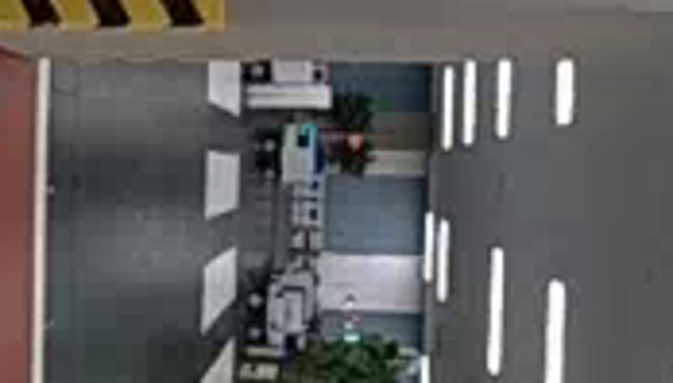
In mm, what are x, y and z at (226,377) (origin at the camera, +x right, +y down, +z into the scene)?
(-1088, 1803, 8091)

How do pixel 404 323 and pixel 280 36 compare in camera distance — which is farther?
pixel 404 323

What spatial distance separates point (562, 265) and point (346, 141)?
446.3 cm

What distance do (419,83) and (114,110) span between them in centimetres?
686.3

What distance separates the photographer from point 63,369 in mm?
3471

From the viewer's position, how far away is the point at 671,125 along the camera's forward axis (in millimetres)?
4463

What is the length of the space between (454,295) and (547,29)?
7.333 meters

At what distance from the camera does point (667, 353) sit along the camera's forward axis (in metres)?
4.419

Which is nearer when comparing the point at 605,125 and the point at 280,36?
the point at 280,36

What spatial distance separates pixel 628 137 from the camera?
5131mm

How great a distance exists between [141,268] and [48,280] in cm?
144.0

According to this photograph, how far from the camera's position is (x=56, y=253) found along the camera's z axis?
10.984ft

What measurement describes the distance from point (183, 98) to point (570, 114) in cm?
280.7

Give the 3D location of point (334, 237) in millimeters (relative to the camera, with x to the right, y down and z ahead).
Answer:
(-64, 585, 10718)

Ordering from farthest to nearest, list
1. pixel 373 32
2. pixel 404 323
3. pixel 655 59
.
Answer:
pixel 404 323, pixel 655 59, pixel 373 32

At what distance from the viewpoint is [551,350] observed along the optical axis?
651.9 cm

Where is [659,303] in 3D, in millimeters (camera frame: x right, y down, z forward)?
(1615, 571, 4553)

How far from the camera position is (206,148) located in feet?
22.316

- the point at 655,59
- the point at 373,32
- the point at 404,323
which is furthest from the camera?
the point at 404,323

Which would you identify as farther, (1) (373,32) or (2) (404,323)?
(2) (404,323)

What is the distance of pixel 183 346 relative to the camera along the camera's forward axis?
19.758ft

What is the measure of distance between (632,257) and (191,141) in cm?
299.2

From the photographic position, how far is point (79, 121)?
3605mm
